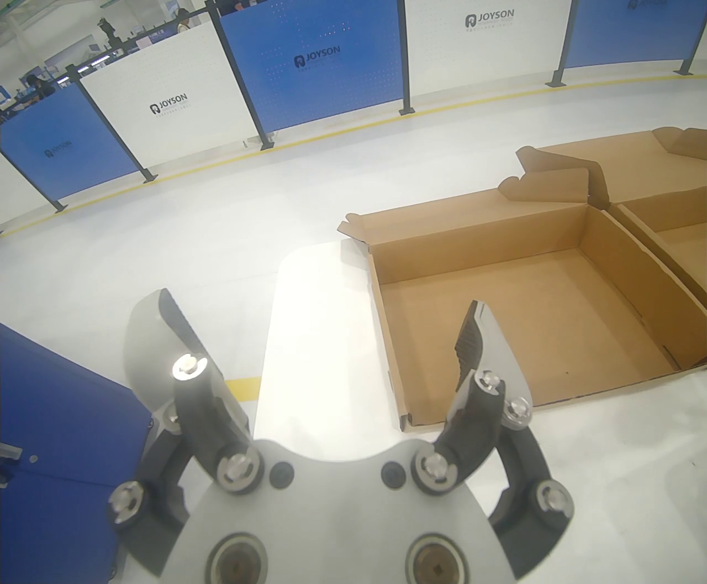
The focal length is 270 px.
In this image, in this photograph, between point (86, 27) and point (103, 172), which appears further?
point (103, 172)

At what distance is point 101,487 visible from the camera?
2.518ft

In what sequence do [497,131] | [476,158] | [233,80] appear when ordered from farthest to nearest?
[233,80] → [497,131] → [476,158]

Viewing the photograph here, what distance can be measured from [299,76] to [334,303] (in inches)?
108.03

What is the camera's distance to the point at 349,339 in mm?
363

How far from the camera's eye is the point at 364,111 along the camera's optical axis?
261.1 centimetres

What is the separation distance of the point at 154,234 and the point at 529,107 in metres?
3.422

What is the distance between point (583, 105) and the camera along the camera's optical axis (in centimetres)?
208.1

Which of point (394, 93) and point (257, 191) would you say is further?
point (394, 93)

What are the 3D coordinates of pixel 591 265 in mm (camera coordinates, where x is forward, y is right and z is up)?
(353, 348, 36)

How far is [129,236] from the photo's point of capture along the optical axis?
2.199 meters

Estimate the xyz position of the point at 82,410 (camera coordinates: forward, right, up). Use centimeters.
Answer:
(75.3, -80.1, -36.2)

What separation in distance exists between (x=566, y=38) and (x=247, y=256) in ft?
10.884

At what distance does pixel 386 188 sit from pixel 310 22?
154.2 centimetres

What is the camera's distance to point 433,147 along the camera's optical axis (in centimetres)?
207.5

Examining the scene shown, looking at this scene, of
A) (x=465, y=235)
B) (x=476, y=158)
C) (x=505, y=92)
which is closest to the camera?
(x=465, y=235)

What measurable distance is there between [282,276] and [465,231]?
297mm

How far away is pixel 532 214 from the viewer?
348 millimetres

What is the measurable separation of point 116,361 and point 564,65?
14.009 ft

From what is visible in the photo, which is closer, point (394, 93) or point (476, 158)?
point (476, 158)

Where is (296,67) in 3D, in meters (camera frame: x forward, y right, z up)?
(2.243, -0.418, 1.972)

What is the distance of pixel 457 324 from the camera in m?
0.338

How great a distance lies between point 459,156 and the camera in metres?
1.915
